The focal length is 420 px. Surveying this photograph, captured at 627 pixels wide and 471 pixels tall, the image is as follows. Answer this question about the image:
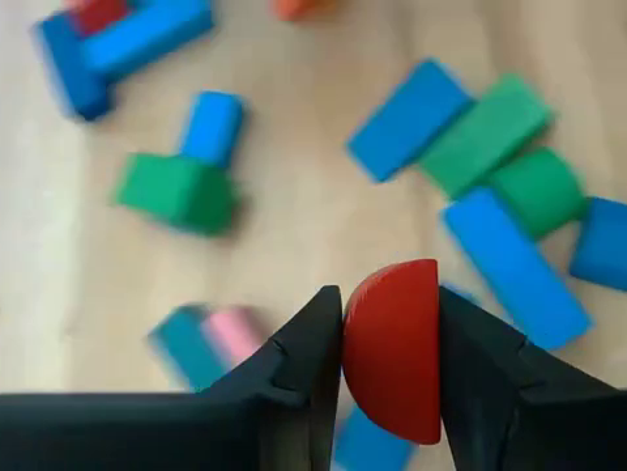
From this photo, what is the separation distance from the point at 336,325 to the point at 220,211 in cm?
13.4

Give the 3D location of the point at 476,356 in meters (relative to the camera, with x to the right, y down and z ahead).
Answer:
(0.027, 0.020, 0.069)

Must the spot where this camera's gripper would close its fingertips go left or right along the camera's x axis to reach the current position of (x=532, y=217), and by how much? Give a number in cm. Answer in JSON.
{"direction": "right", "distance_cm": 7.9}

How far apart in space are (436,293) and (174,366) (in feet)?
0.496

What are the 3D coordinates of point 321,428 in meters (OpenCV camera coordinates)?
(0.002, 0.033, 0.072)

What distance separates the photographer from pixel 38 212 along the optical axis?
0.252 m

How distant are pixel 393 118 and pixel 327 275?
8.5cm

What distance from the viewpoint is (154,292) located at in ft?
0.741

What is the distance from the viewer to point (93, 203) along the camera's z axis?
0.246m

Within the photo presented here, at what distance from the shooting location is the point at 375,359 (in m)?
0.086

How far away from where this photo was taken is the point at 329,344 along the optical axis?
7.7 cm

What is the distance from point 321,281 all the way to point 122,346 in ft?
0.358

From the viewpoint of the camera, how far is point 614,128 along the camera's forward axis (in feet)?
0.644

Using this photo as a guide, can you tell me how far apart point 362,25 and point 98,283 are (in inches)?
8.01

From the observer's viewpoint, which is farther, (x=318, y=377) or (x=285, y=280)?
(x=285, y=280)

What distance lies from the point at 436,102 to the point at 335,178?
0.062 m

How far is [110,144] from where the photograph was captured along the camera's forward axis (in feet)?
0.832

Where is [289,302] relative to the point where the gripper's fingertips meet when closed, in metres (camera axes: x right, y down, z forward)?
(-0.028, 0.013, 0.101)

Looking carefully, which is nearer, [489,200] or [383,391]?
[383,391]

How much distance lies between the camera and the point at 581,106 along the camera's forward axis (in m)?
0.202

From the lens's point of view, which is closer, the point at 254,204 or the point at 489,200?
the point at 489,200

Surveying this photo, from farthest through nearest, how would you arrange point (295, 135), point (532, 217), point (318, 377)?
point (295, 135), point (532, 217), point (318, 377)

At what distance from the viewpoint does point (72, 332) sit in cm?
23.0

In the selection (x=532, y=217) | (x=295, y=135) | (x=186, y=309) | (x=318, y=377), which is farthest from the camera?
(x=295, y=135)

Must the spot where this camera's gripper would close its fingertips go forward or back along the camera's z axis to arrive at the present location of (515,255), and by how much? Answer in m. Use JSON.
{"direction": "forward", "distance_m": 0.071}

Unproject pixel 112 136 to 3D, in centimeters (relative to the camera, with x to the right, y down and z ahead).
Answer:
(-11.7, -5.8, 25.5)

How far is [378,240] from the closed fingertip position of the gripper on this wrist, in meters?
0.102
